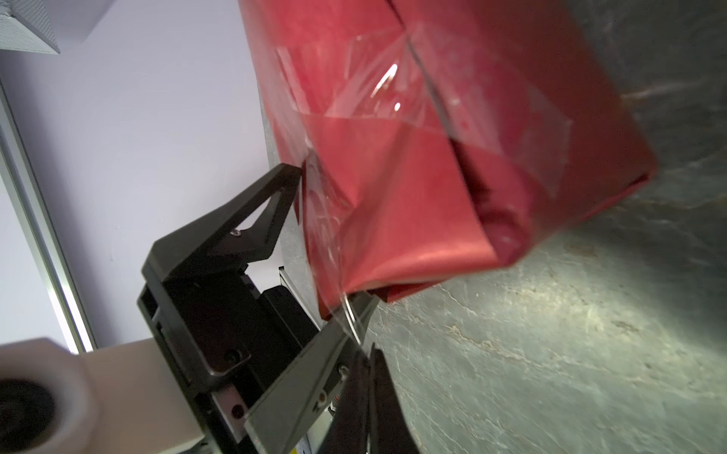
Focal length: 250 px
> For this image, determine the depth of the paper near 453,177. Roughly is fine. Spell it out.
two inches
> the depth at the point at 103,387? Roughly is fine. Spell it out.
four inches
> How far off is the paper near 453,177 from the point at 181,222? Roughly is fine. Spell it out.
twenty-six inches
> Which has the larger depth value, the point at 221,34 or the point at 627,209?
the point at 221,34
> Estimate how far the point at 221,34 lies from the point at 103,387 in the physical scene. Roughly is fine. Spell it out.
twenty-four inches
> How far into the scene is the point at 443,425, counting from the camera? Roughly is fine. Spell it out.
eight inches
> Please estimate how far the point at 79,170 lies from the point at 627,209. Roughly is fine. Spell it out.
twenty-eight inches
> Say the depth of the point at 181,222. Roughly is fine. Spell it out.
twenty-two inches
